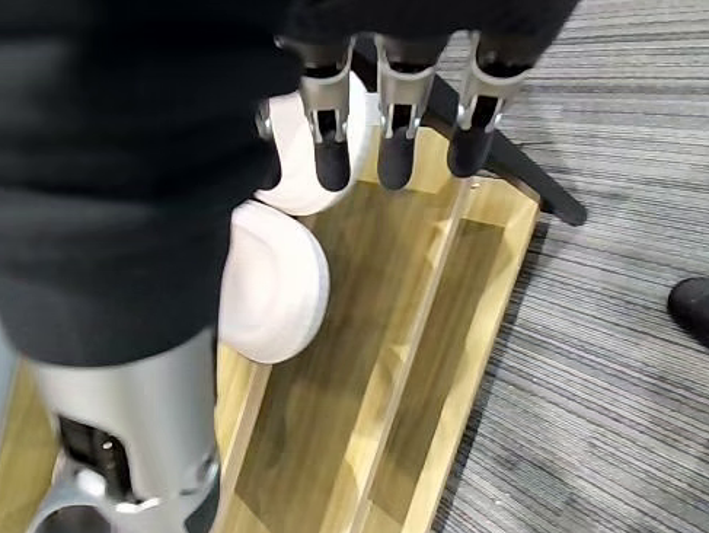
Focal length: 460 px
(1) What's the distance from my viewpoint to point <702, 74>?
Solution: The depth is 58.3 centimetres.
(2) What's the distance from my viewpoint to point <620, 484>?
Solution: The depth is 57.3 centimetres.
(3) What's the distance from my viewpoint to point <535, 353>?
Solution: The depth is 65.2 centimetres.
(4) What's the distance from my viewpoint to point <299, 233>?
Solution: The depth is 27.8 centimetres.
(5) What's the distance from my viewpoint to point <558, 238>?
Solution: The depth is 65.6 centimetres.
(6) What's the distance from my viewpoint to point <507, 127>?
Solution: The depth is 71.8 centimetres.
